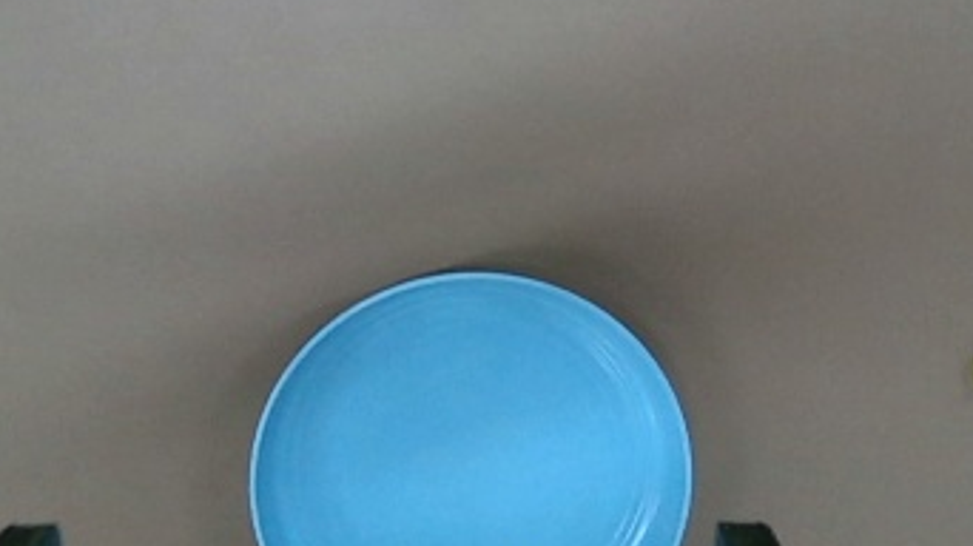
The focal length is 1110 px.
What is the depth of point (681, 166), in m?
0.502
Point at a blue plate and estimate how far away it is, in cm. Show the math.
Position in the image: (473, 462)
Endpoints: (251, 480), (689, 480)
Size in the image = 689 - 251 = 438 px
Actual size: about 19.6 cm
Distance = focal length * actual size / size in the image = 1110 * 19.6 / 438 = 49.7 cm
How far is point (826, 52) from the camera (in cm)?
49.8
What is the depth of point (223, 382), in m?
0.505
